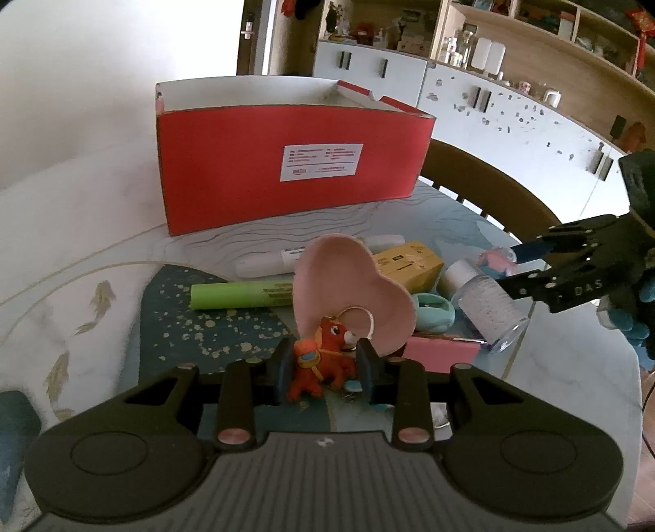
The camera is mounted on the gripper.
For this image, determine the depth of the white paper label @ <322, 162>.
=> 10.0 inches.
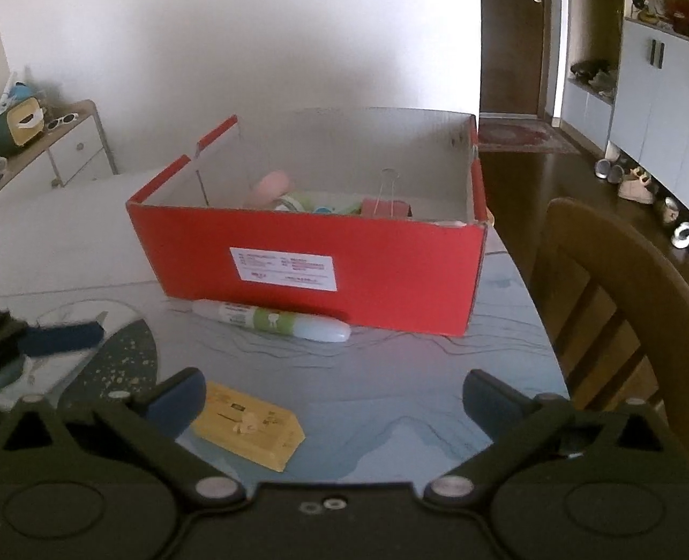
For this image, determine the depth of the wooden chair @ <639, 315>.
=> 12.1 inches.
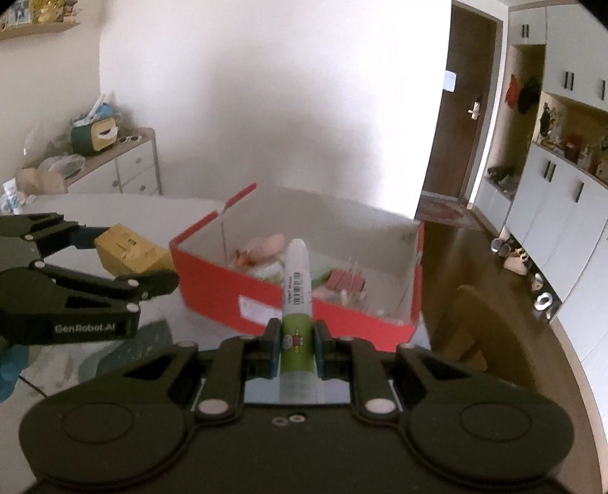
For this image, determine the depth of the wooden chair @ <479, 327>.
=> 14.3 inches.
